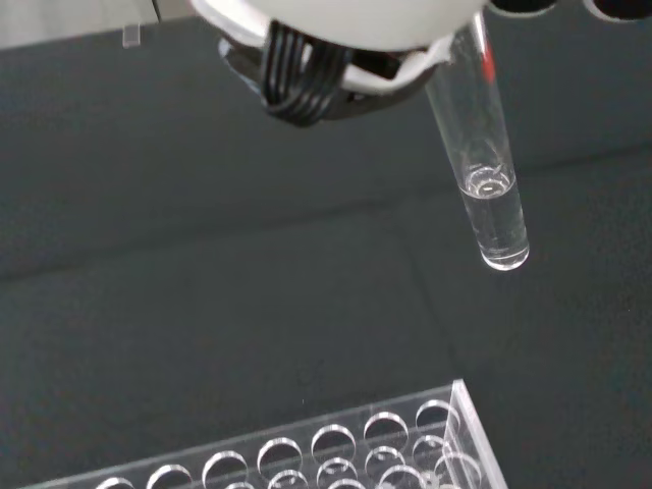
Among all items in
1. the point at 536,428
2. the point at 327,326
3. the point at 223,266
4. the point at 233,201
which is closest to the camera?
the point at 536,428

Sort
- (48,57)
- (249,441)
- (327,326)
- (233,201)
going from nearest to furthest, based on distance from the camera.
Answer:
(249,441), (327,326), (233,201), (48,57)

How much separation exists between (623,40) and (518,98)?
0.481ft

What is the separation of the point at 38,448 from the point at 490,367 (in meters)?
0.27

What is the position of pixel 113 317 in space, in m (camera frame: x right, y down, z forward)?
(-0.144, 0.048, 0.419)

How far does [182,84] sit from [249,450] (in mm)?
412

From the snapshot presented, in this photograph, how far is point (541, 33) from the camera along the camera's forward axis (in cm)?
62.7

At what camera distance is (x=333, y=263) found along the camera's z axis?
44.1cm

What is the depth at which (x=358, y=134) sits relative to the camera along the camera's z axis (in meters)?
0.54

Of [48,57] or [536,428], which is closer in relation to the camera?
[536,428]

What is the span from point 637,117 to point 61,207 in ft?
1.57

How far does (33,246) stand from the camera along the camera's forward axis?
18.39 inches

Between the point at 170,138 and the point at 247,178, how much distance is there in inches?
3.61

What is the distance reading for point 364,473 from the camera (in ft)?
0.98

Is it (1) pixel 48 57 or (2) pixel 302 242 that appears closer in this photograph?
(2) pixel 302 242

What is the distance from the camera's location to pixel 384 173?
501 mm

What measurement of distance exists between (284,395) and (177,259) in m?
0.14

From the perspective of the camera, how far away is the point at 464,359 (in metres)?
0.38

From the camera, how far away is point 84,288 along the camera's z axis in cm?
43.7

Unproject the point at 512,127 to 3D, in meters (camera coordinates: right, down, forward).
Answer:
(0.156, -0.100, 0.532)

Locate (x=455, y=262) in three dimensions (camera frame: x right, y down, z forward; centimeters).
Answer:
(8.9, 1.2, 43.6)

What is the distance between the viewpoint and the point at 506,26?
0.64 meters

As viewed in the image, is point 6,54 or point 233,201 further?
point 6,54
